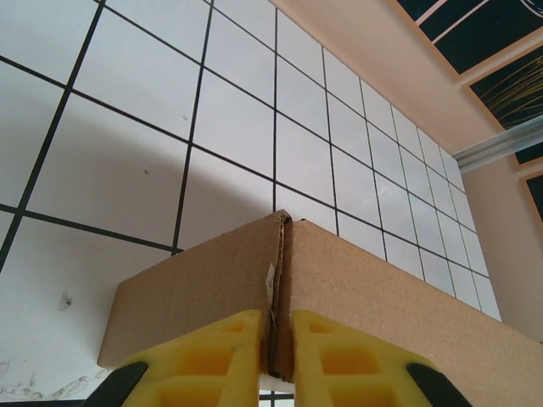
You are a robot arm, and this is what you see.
Q1. What's the spatial distance between the box at (382, 297) and the spot at pixel (403, 366)?
(a) 0.147 m
(b) 0.070 m
(c) 0.034 m
A1. (b) 0.070 m

Q2. Tell me how far into the scene the box at (382, 297) sits, measured from the camera.
(a) 0.058 m
(b) 0.087 m
(c) 0.131 m
(d) 0.196 m
A2. (c) 0.131 m

Q3. Judge whether the spot at pixel (299, 381) lies more than 0.036 m away from the camera.
(a) No
(b) Yes
A3. (b) Yes

Q4. Depth-wise, the spot at pixel (76, 83) or the spot at pixel (529, 108): which comes first?
(a) the spot at pixel (529, 108)
(b) the spot at pixel (76, 83)
A4. (b) the spot at pixel (76, 83)

Q5. How far is the spot at pixel (122, 232) from me, looking through this camera?
(a) 0.165 m
(b) 0.233 m
A5. (b) 0.233 m

Q6. Which is closer to the camera if you compare the spot at pixel (403, 366) and the spot at pixel (478, 284)?
(a) the spot at pixel (478, 284)
(b) the spot at pixel (403, 366)
A6. (b) the spot at pixel (403, 366)

Q7. From the camera, how far is the spot at pixel (451, 194)?
(a) 0.356 m
(b) 1.455 m
(c) 0.720 m
(d) 0.176 m
A7. (c) 0.720 m

